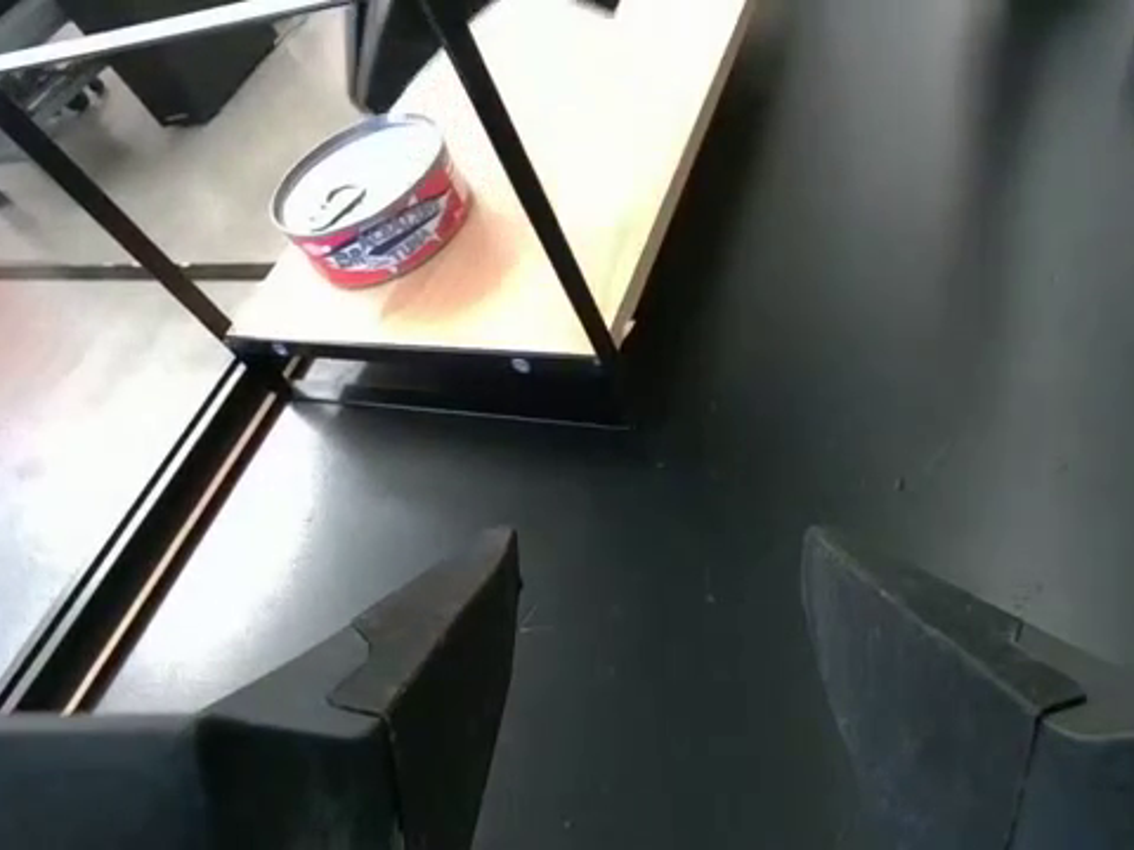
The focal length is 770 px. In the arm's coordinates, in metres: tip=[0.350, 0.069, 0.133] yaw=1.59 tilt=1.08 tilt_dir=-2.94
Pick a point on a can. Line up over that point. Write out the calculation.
Can: at (372, 197)
Where the gripper would land: (801, 810)
Error right in the image ~ -0.130 m
Error up in the image ~ 0.233 m
Image right, in the arm's axes = (cos(yaw), sin(yaw)) = (cos(1.59), sin(1.59)) = (-0.019, 1.000)
Image up, in the arm's axes = (-sin(yaw), cos(yaw)) = (-1.000, -0.019)
Move = error right * image right + error up * image up = -0.130 * (-0.019, 1.000) + 0.233 * (-1.000, -0.019) = (-0.231, -0.134) m
Goal = tip + move = (0.350, 0.069) + (-0.231, -0.134) = (0.119, -0.065) m
Distance to move = sqrt((-0.231)**2 + (-0.134)**2) = 0.267 m
Lined up to begin with (within 0.02 m)? 0.267 >= 0.02, so no
